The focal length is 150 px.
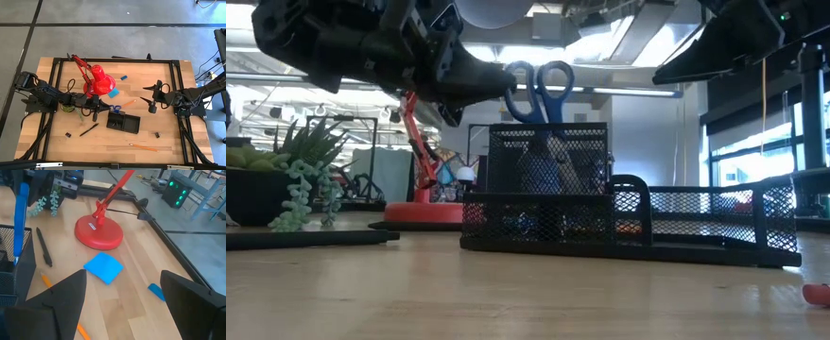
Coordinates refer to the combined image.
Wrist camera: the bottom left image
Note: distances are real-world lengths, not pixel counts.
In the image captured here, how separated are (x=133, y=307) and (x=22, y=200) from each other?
279 mm

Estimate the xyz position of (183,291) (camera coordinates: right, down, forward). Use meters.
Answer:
(0.036, 0.018, 0.079)

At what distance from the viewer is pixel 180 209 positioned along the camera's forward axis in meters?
3.470

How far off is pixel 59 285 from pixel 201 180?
153.31 inches

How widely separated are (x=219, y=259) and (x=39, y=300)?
282.0 cm

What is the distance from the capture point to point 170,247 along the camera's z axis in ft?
1.712

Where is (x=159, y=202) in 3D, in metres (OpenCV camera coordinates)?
(1.048, -1.178, 3.458)

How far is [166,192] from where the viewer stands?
3.527 metres

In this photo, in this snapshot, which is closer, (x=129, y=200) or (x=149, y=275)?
(x=149, y=275)

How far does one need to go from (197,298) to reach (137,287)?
1.010 feet

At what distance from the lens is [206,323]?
0.209 ft

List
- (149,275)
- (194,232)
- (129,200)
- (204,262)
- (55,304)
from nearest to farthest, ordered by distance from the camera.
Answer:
(55,304)
(149,275)
(129,200)
(204,262)
(194,232)

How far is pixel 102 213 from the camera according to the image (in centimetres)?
44.4

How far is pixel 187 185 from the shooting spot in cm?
315.0

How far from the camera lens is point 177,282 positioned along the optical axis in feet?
0.280

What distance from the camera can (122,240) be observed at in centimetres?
47.1

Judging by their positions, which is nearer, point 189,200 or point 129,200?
point 129,200

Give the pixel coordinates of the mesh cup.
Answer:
[10,250]
